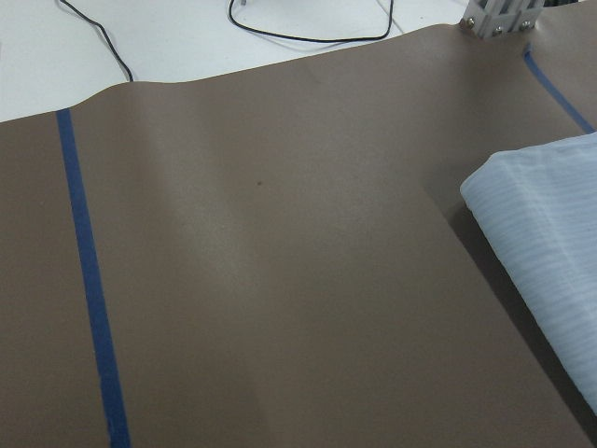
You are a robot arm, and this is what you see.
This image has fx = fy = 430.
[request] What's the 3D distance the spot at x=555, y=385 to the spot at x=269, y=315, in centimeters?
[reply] About 17.4cm, straight-line.
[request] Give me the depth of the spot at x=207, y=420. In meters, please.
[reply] I'd say 0.230m.
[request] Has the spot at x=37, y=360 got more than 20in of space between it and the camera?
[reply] Nope.
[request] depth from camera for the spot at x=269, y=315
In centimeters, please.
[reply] It's 26.1cm away.
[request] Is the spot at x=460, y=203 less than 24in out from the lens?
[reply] Yep.
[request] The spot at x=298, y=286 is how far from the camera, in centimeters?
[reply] It's about 27.3cm away.
